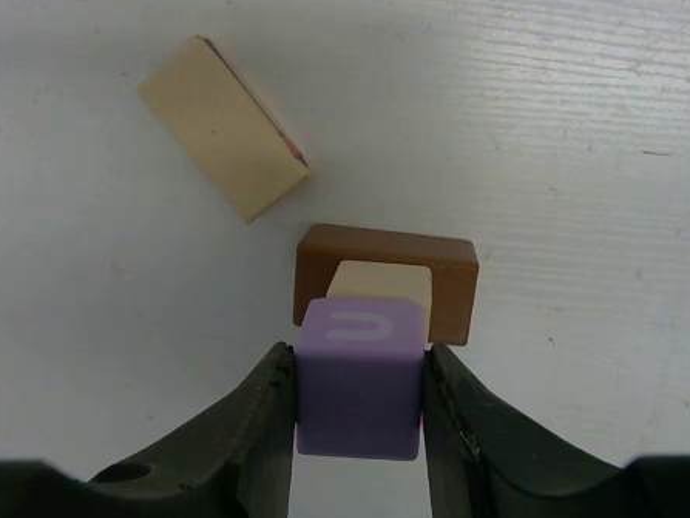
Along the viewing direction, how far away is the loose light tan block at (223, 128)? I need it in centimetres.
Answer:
About 20.6 centimetres
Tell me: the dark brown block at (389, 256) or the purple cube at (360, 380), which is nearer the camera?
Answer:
The purple cube
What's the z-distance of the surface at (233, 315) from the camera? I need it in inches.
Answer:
About 9.5 inches
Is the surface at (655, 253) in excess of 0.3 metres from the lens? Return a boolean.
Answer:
False
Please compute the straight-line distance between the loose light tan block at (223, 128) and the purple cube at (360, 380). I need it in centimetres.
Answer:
About 11.1 centimetres
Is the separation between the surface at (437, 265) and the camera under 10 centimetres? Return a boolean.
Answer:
False
